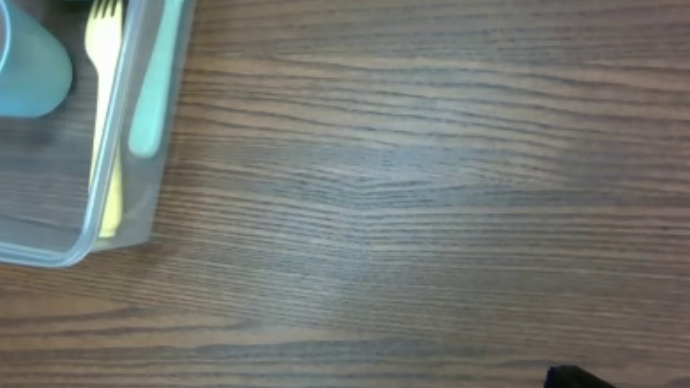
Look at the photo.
### distance from camera to the spot at column 149, row 307? Reply in plain English.
Looks like 13.6 in.

### In three-dimensional space, how far apart are the spot at column 277, row 156 and the spot at column 131, row 383? Reply in plain English.
Around 6.6 in, point to point.

### please estimate depth for the spot at column 279, row 164
Reply in plain English.
It's about 13.7 in away.

### distance from camera to the spot at column 535, row 267? Reply in plain English.
Estimated at 13.1 in.

